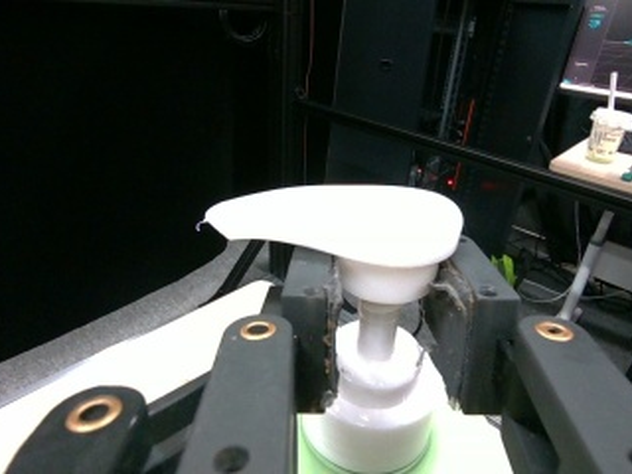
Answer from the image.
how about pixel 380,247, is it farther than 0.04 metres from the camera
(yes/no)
yes
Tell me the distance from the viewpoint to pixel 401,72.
around 1.42 metres
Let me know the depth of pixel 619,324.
around 1.63 metres
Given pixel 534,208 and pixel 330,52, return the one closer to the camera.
pixel 330,52
